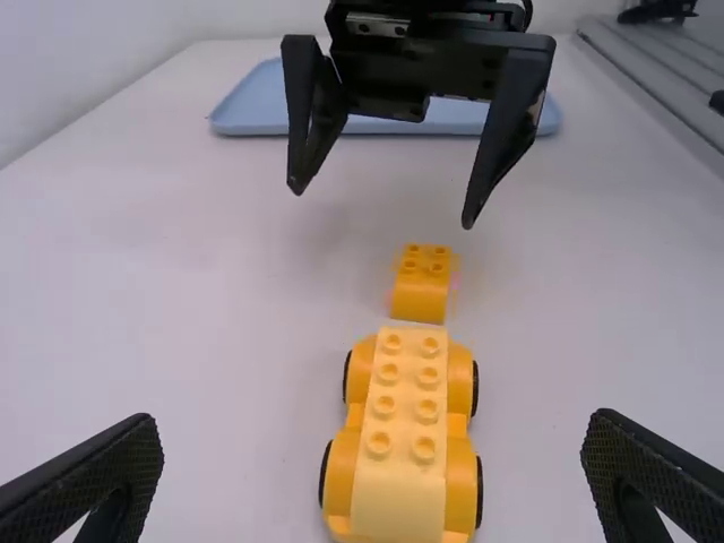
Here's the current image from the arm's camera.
Need to know the nearer one: the block at (x=420, y=284) or point (x=258, y=420).
Point (x=258, y=420).

Between point (x=152, y=484) and point (x=539, y=241), which is at greater depth?
Point (x=539, y=241).

Is point (x=61, y=422) farther from the camera than point (x=160, y=307), or is it the other way around?
Point (x=160, y=307).

If I drew a straight line from point (x=71, y=250) to the block at (x=420, y=284), how long would it be?
About 26.1 centimetres.

What is the depth value of point (x=71, y=250)?
About 32.5 centimetres.

What's the camera depth reading for point (x=369, y=189)?
About 38.0 centimetres.

